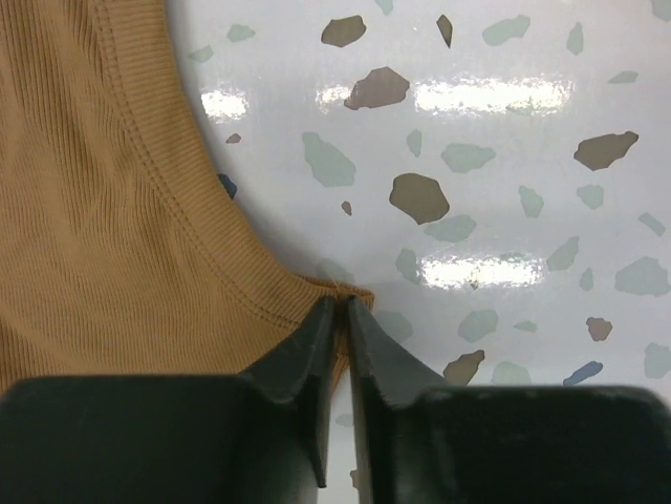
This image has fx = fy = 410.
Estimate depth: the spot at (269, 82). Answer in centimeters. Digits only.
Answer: 13.4
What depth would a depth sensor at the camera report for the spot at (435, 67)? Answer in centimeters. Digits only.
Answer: 13.0
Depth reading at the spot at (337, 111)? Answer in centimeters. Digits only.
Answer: 13.6
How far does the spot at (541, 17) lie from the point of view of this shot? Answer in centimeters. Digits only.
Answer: 12.4
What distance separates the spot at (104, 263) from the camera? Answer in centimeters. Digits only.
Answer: 14.8
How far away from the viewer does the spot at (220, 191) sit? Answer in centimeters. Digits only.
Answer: 14.0
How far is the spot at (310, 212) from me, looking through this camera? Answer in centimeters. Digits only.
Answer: 14.6
